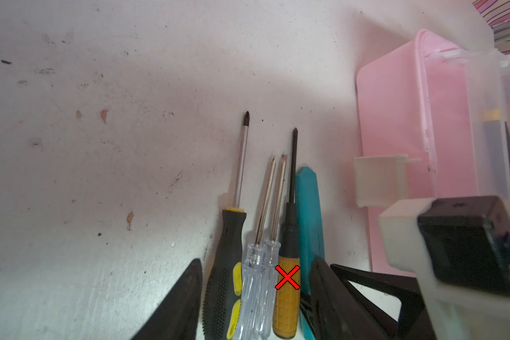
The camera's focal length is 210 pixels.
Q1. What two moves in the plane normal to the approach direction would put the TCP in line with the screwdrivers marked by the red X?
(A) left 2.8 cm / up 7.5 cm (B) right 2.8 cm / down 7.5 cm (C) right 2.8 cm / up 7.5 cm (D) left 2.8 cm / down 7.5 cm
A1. (B)

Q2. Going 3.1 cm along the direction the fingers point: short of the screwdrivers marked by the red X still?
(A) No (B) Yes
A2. (B)

